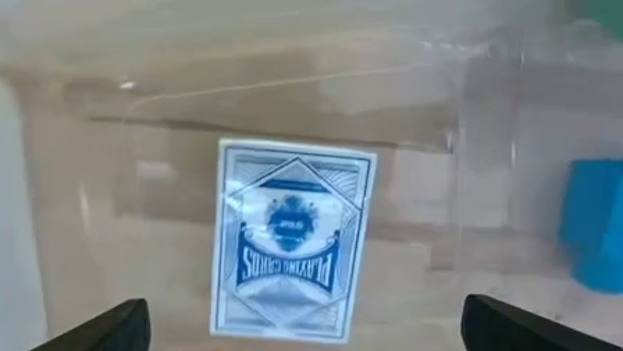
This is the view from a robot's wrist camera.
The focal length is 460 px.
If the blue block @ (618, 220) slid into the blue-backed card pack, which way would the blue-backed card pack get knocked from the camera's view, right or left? left
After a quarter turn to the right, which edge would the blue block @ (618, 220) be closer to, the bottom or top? bottom
